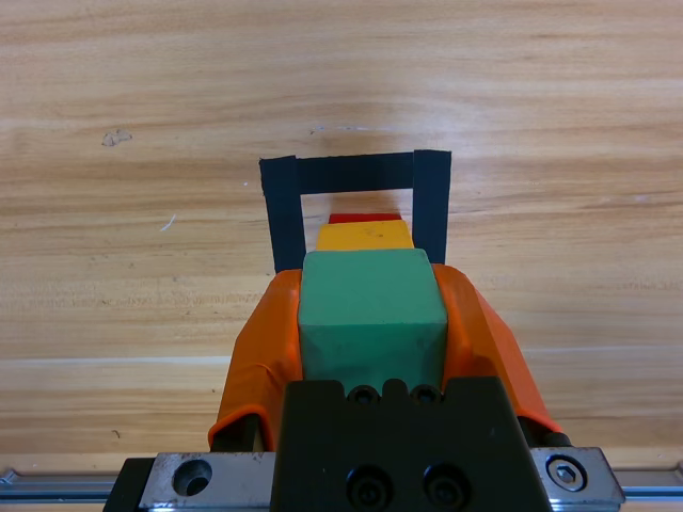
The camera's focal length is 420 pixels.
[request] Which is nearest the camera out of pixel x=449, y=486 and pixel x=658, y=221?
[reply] pixel x=449, y=486
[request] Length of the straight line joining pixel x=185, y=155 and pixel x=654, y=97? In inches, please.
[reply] 9.6 inches
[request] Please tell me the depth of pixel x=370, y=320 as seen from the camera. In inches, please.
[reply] 4.4 inches
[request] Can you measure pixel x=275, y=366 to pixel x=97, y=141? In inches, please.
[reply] 7.6 inches
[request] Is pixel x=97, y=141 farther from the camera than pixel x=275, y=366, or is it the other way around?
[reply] pixel x=97, y=141
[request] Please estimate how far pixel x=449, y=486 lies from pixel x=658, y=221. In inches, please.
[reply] 9.5 inches
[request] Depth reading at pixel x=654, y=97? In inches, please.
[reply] 8.2 inches
